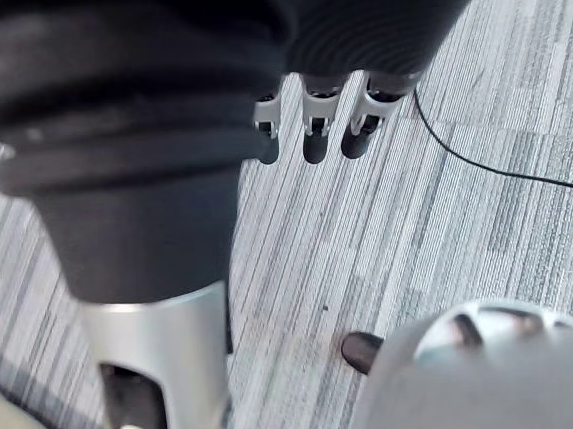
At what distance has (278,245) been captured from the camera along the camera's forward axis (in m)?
0.674

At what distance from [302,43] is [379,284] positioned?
0.584m

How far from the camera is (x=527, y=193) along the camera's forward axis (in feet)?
1.904

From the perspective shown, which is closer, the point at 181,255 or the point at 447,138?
the point at 181,255

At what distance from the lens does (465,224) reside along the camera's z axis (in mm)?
591

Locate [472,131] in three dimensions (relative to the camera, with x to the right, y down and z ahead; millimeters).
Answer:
(373, -166, 639)

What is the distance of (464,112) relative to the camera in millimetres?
654

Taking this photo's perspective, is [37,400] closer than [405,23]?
No

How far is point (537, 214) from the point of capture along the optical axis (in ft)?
1.857

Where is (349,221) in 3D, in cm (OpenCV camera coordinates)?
(13.3, 1.5, 64.8)

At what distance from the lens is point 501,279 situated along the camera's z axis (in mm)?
550

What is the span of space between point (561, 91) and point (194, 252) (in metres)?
0.826

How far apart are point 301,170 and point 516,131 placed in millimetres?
425

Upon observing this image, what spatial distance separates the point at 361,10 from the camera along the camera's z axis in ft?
0.207

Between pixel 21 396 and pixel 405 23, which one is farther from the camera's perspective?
pixel 21 396

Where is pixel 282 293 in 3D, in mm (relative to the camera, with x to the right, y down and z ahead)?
(-9, 170, 641)

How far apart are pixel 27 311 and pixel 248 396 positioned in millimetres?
730

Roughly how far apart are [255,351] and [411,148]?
540 millimetres

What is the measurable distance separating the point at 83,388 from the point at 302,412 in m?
0.557

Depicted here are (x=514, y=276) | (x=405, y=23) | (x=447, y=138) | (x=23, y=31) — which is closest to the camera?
(x=23, y=31)

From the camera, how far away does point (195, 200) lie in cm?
5.0

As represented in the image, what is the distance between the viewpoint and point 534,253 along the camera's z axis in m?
0.550

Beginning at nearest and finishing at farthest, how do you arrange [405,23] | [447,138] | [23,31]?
[23,31]
[405,23]
[447,138]
